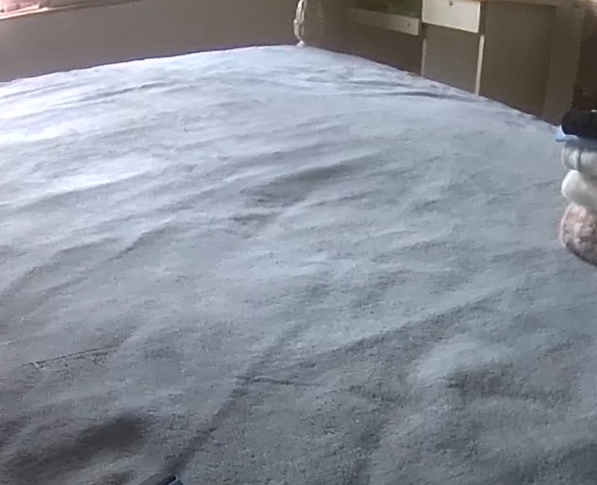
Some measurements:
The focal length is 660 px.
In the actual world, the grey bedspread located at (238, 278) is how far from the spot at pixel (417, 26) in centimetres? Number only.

173.4

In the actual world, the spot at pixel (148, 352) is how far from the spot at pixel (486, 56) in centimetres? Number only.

165.4

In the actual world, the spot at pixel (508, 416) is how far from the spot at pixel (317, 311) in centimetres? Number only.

16.3

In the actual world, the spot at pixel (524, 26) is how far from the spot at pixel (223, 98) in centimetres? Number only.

115.9

